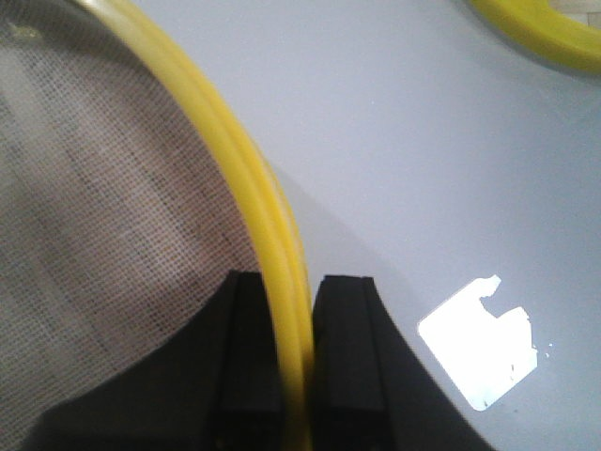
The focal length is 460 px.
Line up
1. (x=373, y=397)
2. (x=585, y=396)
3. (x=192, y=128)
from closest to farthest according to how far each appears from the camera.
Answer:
1. (x=373, y=397)
2. (x=192, y=128)
3. (x=585, y=396)

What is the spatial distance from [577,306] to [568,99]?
11.7 centimetres

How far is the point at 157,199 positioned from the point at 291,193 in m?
0.093

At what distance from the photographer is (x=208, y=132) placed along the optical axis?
93mm

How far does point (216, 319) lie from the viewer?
91 mm

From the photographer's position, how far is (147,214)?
0.552ft

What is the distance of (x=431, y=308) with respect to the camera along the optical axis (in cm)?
24.2

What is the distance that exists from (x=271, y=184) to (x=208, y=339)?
3.3 centimetres

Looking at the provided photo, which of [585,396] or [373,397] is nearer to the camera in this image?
[373,397]

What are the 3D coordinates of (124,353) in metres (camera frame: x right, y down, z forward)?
(-0.063, 0.054, 0.166)

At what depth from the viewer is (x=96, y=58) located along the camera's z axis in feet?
0.540

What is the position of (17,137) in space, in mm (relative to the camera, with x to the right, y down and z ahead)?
(-104, -25, 170)

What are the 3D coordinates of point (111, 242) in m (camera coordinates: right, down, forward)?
(-0.069, 0.014, 0.169)

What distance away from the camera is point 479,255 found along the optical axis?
9.78 inches

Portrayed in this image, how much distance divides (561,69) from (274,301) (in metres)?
0.258

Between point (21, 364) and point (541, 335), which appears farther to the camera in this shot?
point (541, 335)

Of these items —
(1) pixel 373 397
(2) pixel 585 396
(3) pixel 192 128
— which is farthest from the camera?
(2) pixel 585 396

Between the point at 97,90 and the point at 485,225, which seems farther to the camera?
the point at 485,225

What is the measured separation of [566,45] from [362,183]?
0.134 metres

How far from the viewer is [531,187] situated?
25.7cm

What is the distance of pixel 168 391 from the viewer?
6.9cm

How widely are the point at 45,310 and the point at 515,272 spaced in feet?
0.730

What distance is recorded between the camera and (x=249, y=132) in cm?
25.3
